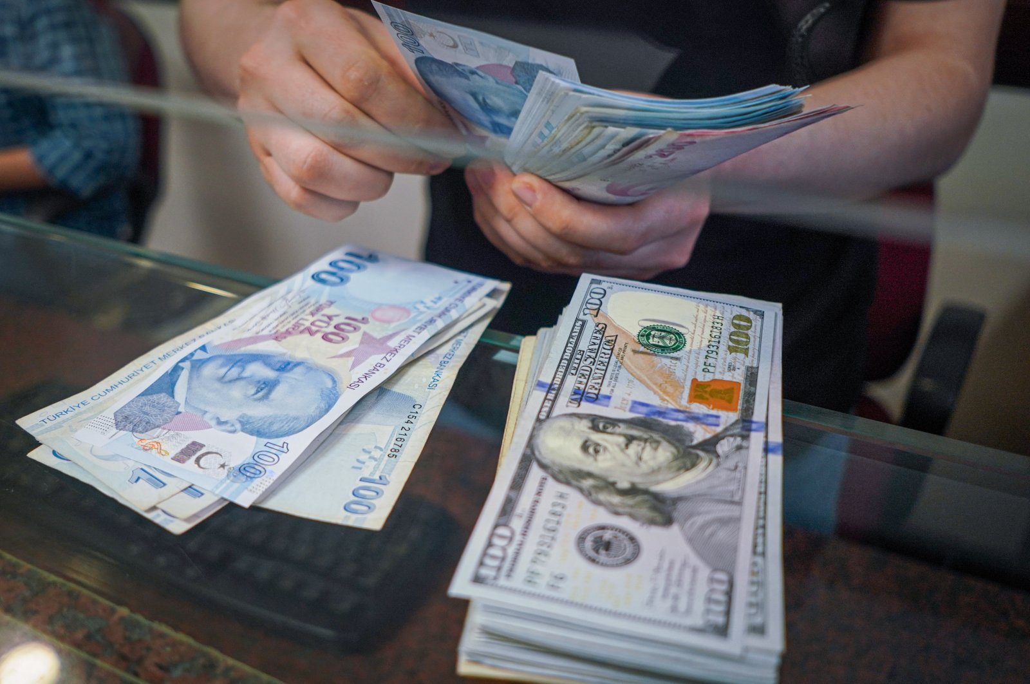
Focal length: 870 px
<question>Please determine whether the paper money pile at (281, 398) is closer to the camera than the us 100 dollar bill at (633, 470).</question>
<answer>no</answer>
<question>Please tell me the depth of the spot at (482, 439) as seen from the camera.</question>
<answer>about 28.7 centimeters</answer>
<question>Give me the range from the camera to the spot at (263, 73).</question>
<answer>about 35.2 centimeters</answer>
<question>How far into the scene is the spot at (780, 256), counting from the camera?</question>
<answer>about 38.3 centimeters</answer>
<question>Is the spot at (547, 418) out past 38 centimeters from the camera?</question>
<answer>no</answer>
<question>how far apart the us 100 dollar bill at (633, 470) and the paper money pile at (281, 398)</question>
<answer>about 12.2 centimeters</answer>
